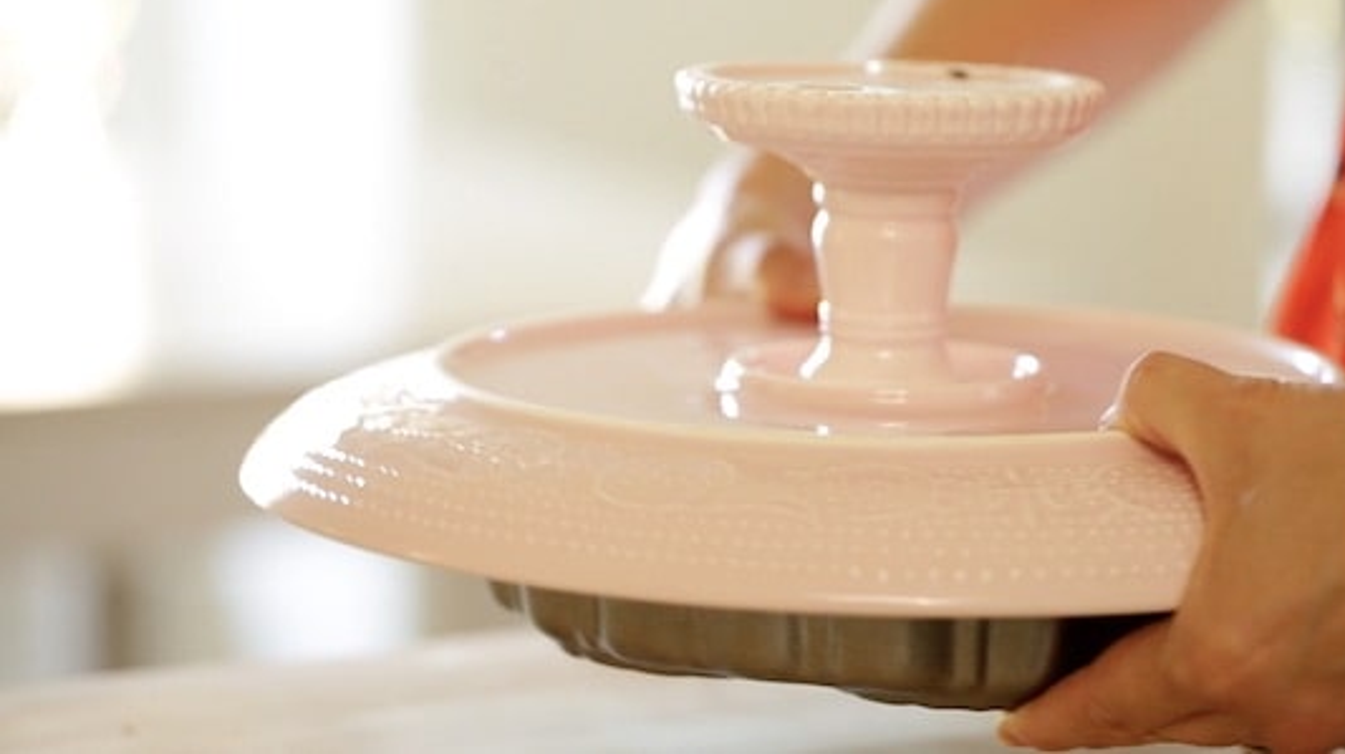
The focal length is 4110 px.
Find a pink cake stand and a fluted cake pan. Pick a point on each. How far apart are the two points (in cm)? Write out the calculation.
Pink cake stand: at (788, 412), depth ≈ 121.0 cm
Fluted cake pan: at (826, 644), depth ≈ 111.9 cm
Offset across the image ≈ 6.2 cm
Depth offset = 121.0 − 111.9 = 9.1 cm
Distance = √(offset across the image² + depth offset²) = √(6.2² + 9.1²) = 11.0 cm
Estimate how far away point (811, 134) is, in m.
1.172
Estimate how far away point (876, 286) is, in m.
1.236
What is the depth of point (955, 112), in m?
1.164
